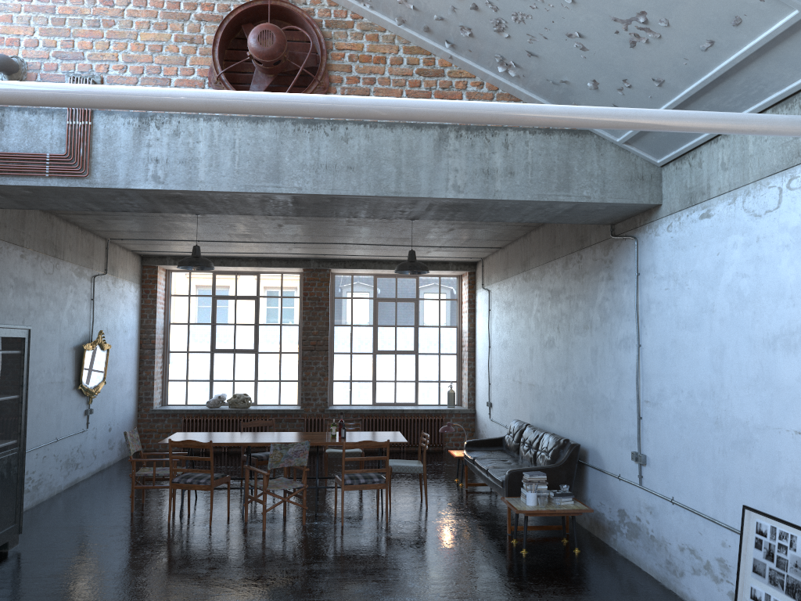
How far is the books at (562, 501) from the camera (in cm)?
746.0
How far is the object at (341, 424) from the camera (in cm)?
933.4
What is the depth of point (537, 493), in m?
7.492
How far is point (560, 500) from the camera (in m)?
7.455
